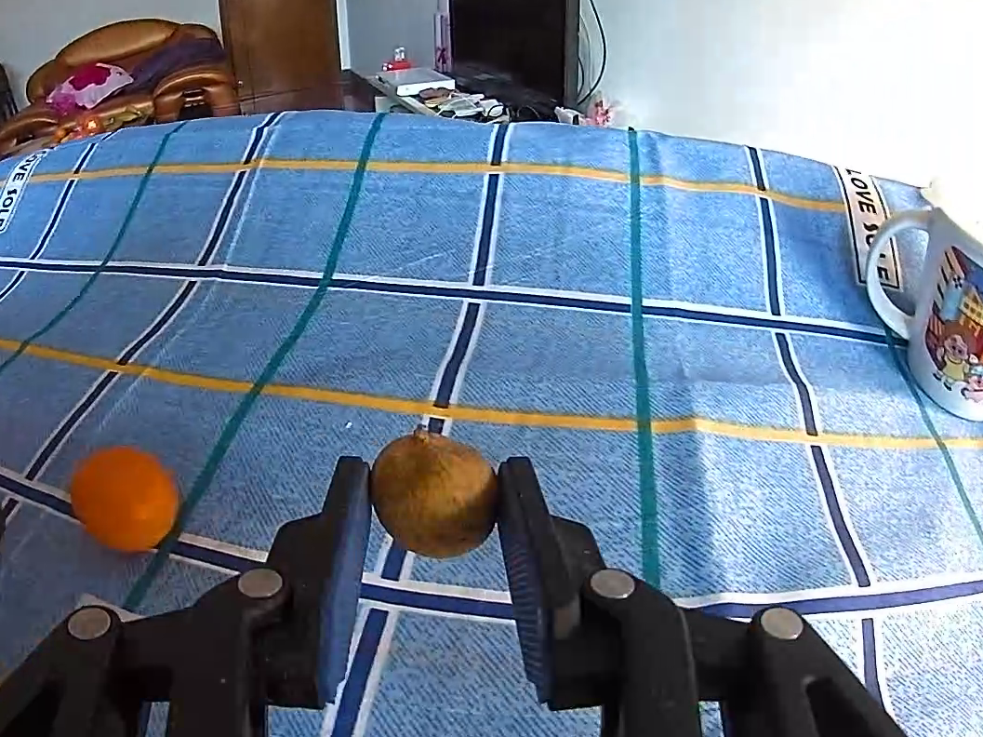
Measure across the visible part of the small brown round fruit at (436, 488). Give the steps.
Real size: about 2.5 cm
Edges: (411, 553), (455, 440)
Apparent size = sqrt((455 - 411)^2 + (553 - 440)^2) = 121 px
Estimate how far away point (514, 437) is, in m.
0.21
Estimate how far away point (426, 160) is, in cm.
31.8
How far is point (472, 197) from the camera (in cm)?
30.5
